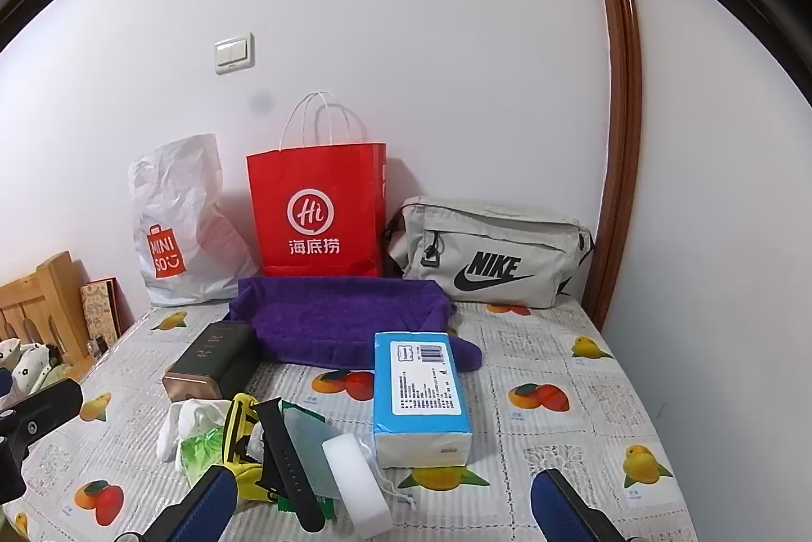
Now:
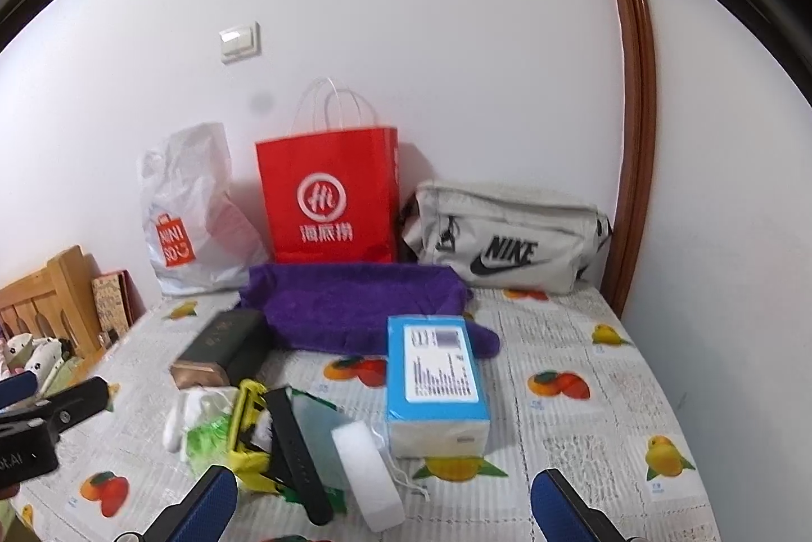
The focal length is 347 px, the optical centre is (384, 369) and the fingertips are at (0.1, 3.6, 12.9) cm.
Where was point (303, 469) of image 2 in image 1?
[295, 478]
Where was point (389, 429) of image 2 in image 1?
[376, 441]
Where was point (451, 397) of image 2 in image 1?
[435, 410]
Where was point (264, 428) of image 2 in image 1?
[257, 439]
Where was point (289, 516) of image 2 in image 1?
[281, 524]
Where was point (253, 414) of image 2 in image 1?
[246, 426]
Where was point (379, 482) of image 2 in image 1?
[368, 491]
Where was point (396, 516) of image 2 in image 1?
[384, 523]
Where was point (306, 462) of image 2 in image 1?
[298, 472]
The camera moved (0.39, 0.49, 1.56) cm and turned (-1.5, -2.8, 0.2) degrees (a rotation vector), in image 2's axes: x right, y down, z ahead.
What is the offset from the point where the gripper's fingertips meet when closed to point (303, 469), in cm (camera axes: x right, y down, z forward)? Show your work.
Match in image 1: (295, 478)
Lens distortion: too large to triangulate
Depth ≈ 26.5 cm
Right of the camera ≈ -6.5 cm
Down from the camera ≈ 8.0 cm
From the fingertips = (right, down, depth) - fingertips = (-6.5, 8.0, 26.5) - (0.1, 3.6, 12.9) = (-6.6, 4.4, 13.6) cm
Between the fingers? no
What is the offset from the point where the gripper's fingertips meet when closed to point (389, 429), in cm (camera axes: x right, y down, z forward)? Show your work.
Match in image 1: (376, 441)
Lens distortion: small
With the camera's turn undone = (376, 441) rotated by (1.5, 2.8, -0.2) degrees = (393, 432)
Disparity in x = 393 - 389 = 4 px, too small to triangulate
Depth ≈ 29.0 cm
Right of the camera = (x - centre x) * depth / focal length = (389 - 384) * 29.0 / 347 = 0.4 cm
Down from the camera = (y - centre y) * depth / focal length = (429 - 369) * 29.0 / 347 = 5.0 cm
From the fingertips = (right, down, depth) - fingertips = (0.4, 5.0, 29.0) - (0.1, 3.6, 12.9) = (0.3, 1.4, 16.1) cm
Between the fingers? no
